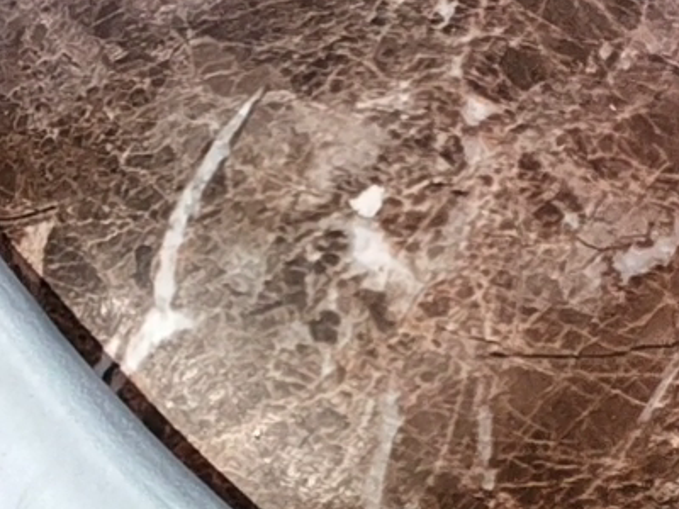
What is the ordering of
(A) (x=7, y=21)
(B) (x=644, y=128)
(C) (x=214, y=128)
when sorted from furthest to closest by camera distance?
(A) (x=7, y=21) > (C) (x=214, y=128) > (B) (x=644, y=128)

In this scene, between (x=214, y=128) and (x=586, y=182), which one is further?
(x=214, y=128)

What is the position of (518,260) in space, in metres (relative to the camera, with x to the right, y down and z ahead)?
(0.029, 0.001, 0.092)

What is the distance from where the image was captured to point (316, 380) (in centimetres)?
9.9

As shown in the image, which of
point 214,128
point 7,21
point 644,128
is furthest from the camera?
point 7,21

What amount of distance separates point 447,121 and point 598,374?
49 millimetres

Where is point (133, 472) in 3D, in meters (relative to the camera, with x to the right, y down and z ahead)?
(-0.041, 0.043, 0.105)

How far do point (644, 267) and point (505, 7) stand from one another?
51 mm

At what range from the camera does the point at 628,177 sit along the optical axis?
8.8 cm

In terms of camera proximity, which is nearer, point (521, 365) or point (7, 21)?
point (521, 365)

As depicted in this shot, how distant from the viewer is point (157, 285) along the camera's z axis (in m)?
0.11

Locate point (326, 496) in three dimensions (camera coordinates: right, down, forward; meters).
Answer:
(-0.002, 0.042, 0.096)

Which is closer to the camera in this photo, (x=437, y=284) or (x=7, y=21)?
(x=437, y=284)

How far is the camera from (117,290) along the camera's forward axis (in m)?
0.11

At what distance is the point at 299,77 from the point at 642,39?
0.06 metres

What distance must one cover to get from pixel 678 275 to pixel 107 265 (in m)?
0.11

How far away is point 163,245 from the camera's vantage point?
0.363ft

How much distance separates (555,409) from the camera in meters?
0.09

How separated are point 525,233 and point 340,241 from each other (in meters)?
0.03

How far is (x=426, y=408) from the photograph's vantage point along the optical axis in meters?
0.09

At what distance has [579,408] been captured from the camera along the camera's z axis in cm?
8.6

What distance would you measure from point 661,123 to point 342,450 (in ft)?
0.26

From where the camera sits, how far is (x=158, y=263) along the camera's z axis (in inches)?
4.36
